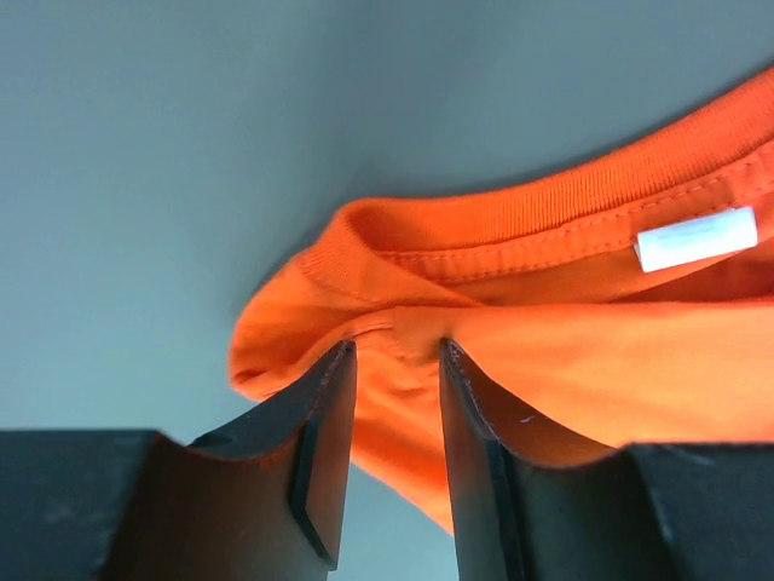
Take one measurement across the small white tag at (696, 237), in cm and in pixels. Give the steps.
Real size ≈ 1.1 cm
Edge pixels: (692, 219), (702, 259)
Size in the image = √((702 - 692)² + (259 - 219)²) = 41 px
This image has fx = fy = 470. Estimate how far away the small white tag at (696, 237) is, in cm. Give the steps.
Distance = focal length · real size / size in the image = 470 · 1.1 / 41 = 12.6 cm
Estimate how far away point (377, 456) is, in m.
0.174
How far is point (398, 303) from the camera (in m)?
0.146
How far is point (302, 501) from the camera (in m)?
0.070
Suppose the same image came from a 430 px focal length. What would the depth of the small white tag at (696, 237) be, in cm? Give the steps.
Distance = focal length · real size / size in the image = 430 · 1.1 / 41 = 11.5 cm
